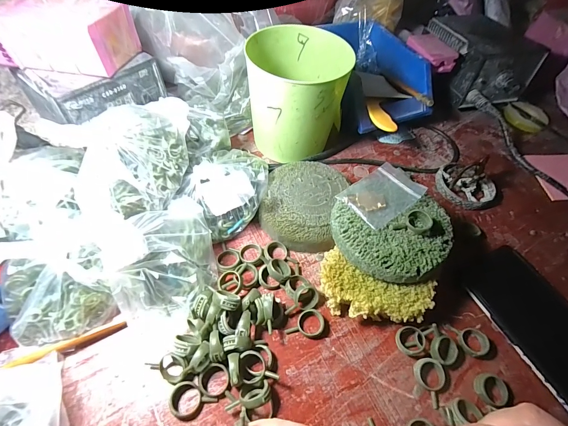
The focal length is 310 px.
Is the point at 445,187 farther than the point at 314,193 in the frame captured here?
Yes

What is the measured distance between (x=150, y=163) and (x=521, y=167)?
0.46 meters

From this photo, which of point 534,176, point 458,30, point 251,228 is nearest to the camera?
point 251,228

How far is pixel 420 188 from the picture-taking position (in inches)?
11.12

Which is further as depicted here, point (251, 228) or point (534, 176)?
point (534, 176)

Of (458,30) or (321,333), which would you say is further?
(458,30)

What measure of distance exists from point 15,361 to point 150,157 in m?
0.19

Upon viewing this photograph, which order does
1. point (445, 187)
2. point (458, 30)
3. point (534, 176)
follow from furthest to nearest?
point (458, 30), point (534, 176), point (445, 187)

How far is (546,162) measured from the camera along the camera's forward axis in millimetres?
420

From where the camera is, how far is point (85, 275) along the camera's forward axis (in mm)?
246

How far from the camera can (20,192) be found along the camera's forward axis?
27.6 centimetres

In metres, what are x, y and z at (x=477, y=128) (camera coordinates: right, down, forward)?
(0.292, -0.128, 0.461)

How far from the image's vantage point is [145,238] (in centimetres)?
24.4

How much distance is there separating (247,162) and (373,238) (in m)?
0.15

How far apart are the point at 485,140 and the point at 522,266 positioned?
21.3 centimetres

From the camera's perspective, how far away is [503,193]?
1.265 ft

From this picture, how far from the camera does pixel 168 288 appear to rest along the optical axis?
25.5cm

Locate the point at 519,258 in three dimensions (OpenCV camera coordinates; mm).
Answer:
(249, 48, 323)

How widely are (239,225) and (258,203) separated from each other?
3.0 centimetres

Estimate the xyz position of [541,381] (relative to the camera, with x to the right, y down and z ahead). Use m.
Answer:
(0.219, 0.143, 0.260)

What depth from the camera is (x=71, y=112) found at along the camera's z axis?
0.31 m

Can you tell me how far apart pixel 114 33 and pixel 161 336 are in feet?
0.97

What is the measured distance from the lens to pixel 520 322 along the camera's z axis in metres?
0.28
